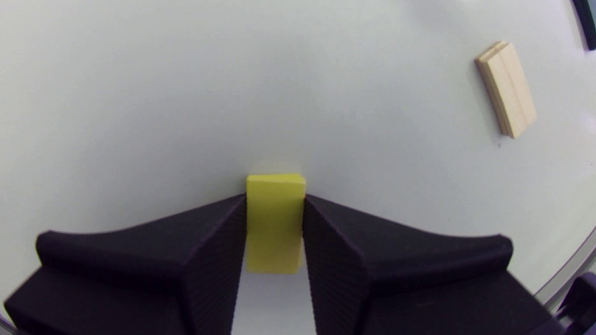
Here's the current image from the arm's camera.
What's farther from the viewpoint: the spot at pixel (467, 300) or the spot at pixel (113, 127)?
spot at pixel (113, 127)
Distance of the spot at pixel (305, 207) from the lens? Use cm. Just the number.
12.4
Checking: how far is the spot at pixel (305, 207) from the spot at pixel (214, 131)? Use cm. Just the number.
5.0
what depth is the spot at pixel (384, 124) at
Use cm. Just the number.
10.9
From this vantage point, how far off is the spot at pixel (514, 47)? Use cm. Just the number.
10.0
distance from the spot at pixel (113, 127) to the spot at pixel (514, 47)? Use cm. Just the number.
18.8
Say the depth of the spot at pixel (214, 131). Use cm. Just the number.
10.8
